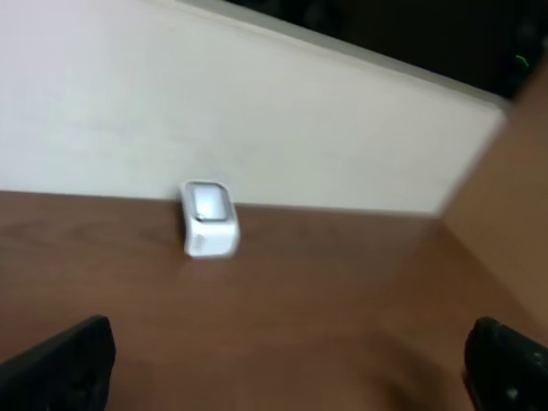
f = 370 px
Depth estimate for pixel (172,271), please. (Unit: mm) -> 613 mm.
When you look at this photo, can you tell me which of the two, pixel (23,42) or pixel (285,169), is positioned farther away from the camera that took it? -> Pixel (285,169).
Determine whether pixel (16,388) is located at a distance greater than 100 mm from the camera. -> No.
